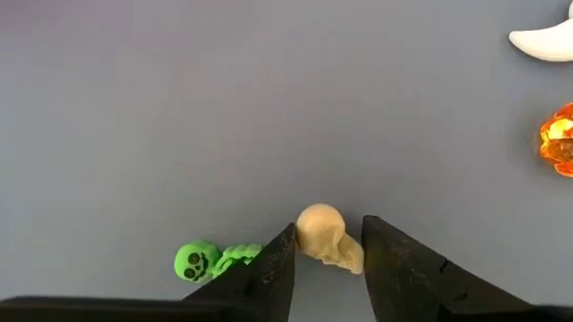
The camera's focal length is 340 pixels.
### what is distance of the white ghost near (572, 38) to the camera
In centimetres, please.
10.5

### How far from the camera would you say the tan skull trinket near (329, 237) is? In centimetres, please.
9.9

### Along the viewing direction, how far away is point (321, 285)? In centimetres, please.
11.1

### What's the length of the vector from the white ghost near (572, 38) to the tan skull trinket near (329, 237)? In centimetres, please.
9.7

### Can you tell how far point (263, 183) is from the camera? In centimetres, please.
11.4

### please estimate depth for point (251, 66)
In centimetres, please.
11.6

